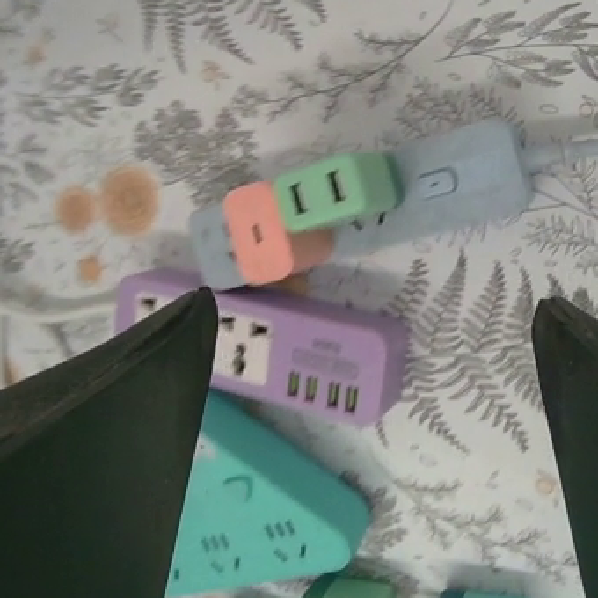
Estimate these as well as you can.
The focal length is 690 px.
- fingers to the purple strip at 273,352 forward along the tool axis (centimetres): 9.1
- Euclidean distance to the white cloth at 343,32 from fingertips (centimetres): 23.2
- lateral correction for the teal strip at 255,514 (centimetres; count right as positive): -6.2
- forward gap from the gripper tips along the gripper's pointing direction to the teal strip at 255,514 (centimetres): 3.0
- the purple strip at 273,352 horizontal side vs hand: left
